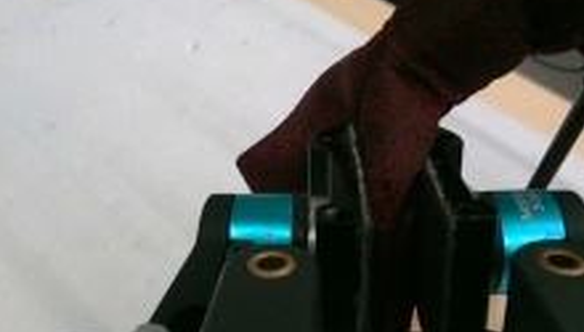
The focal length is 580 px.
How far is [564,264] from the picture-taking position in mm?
69

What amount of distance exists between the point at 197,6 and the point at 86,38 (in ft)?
0.254

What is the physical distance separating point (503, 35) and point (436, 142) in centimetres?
2.2

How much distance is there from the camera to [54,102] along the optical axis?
1.069 ft

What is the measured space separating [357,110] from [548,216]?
3.3 cm

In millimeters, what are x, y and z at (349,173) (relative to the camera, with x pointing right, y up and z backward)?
(9, -1, -90)

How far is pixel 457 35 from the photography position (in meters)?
0.083

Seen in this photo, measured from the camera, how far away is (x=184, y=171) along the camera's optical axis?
30.0 centimetres

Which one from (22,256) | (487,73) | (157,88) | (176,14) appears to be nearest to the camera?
(487,73)

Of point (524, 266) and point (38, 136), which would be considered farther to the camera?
point (38, 136)

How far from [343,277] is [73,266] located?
0.682ft

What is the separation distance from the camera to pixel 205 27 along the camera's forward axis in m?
0.382

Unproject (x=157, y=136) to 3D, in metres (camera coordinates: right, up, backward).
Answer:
(-0.072, 0.016, -0.314)

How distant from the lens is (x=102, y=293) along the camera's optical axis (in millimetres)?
252

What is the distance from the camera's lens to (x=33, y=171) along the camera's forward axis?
0.293 metres

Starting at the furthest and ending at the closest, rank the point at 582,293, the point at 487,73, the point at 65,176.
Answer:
the point at 65,176 → the point at 487,73 → the point at 582,293

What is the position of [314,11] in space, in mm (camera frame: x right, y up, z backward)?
(16, 108, -401)

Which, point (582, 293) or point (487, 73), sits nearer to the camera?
point (582, 293)

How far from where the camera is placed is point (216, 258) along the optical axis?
0.267 feet

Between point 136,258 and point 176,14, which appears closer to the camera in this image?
point 136,258

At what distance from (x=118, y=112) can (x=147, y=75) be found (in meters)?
0.034

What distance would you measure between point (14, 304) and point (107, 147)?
0.302ft

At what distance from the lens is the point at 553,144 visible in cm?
21.9
